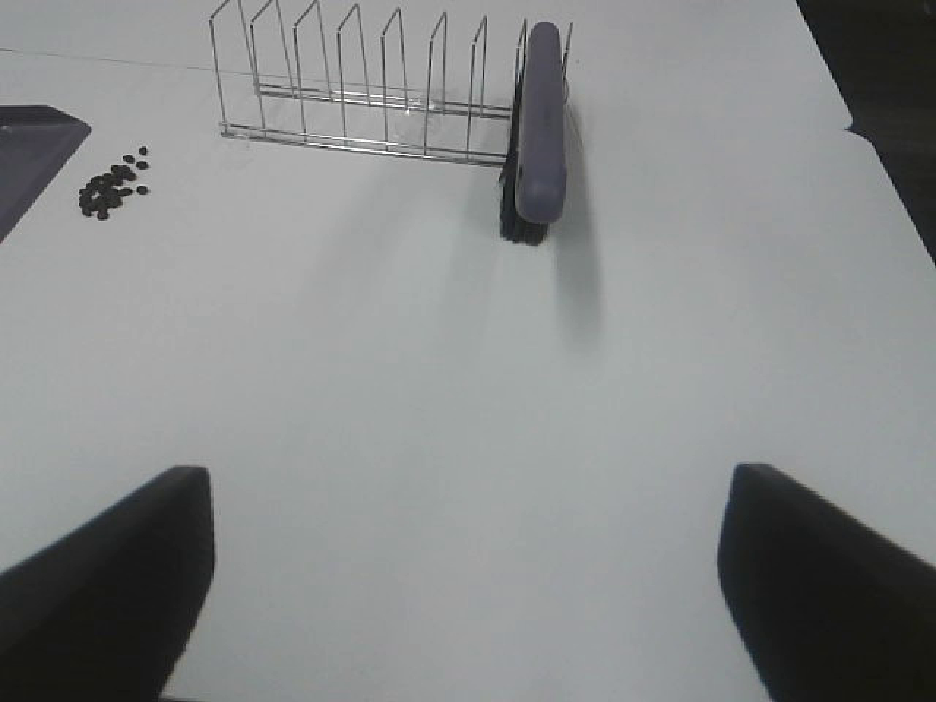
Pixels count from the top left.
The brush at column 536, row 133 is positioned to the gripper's right.
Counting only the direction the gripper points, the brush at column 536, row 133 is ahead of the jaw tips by 0.348 meters.
